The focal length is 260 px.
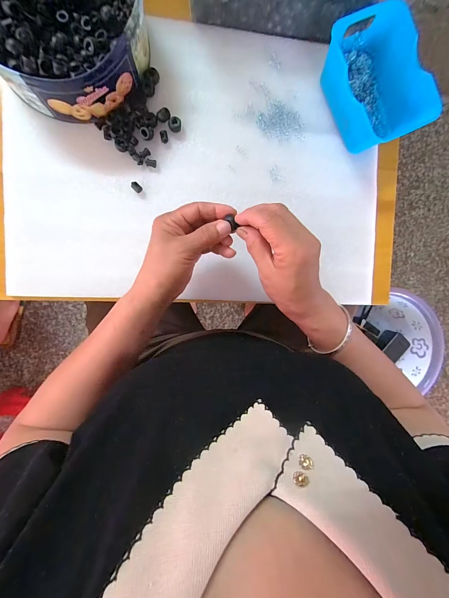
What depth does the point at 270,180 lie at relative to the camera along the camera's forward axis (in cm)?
37.6

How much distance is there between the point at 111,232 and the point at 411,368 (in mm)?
777

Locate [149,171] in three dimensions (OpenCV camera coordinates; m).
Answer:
(-0.102, -0.174, 0.357)

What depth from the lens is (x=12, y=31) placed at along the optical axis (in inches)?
10.69

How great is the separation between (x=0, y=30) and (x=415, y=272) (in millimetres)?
1162

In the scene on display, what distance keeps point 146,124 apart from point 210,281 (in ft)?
0.721

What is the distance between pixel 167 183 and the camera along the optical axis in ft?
1.187

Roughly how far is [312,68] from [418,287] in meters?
0.874

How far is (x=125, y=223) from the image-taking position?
0.359 metres

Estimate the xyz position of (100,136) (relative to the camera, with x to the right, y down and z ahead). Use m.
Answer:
(-0.157, -0.207, 0.332)

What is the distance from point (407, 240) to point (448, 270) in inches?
7.67

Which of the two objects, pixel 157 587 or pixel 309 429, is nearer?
pixel 157 587

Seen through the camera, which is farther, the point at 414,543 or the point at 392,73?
the point at 392,73

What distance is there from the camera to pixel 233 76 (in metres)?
0.362

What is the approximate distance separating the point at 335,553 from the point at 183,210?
0.284m

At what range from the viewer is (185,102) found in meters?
0.354

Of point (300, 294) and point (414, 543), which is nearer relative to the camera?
point (414, 543)

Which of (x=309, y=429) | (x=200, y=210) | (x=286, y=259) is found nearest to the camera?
(x=309, y=429)

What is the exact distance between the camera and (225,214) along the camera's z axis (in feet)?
0.926

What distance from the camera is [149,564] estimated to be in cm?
12.6

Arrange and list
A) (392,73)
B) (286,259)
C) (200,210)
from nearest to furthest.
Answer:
(286,259) < (200,210) < (392,73)

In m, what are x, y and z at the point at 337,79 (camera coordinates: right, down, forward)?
(0.146, -0.284, 0.338)

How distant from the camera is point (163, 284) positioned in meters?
0.271
